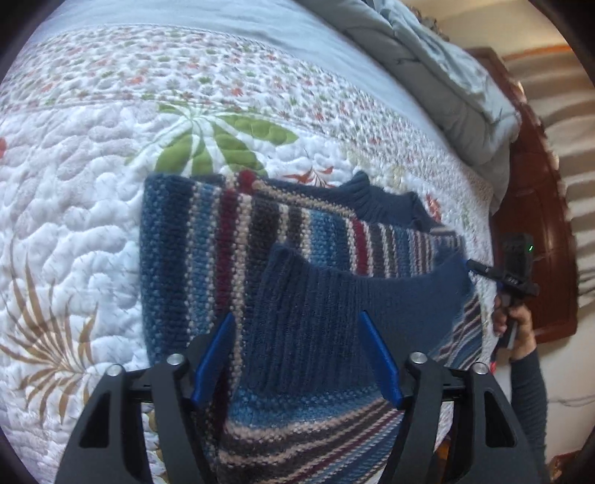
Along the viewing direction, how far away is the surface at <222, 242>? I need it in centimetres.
12.5 centimetres
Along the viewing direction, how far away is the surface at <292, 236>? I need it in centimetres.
15.2 centimetres
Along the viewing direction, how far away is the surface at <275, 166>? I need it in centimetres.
18.3 centimetres
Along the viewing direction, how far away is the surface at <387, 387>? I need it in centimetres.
6.7 centimetres
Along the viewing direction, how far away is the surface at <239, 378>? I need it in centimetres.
11.0 centimetres
